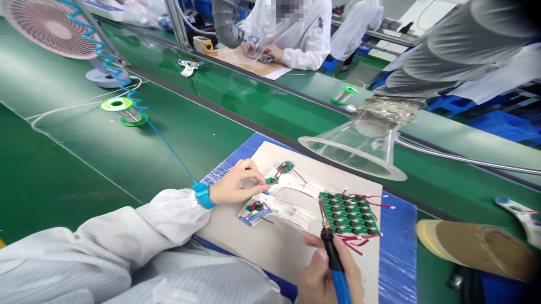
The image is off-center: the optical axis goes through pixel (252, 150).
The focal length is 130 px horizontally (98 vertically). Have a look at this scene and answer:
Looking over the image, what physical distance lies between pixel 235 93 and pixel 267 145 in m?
0.61

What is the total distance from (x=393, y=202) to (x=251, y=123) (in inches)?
18.76

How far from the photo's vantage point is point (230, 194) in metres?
0.22

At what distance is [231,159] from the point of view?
0.35 meters

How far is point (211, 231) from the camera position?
0.842 ft

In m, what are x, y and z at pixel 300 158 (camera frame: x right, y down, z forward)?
(0.137, 0.031, 0.376)

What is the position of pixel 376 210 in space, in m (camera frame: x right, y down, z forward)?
(0.302, 0.197, 0.319)

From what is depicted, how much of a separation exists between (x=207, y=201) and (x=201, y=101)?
45.5 cm

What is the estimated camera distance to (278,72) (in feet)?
2.25

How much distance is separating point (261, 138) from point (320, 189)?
23.4cm

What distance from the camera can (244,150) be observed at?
369mm

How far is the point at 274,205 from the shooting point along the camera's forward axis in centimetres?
29.1

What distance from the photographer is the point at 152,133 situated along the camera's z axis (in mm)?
394

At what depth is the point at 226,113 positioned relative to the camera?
0.44 m

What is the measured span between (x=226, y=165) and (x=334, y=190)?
0.939 ft

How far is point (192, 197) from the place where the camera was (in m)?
0.24

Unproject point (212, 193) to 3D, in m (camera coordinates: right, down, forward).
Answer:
(-0.069, 0.100, 0.230)

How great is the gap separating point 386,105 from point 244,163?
275mm
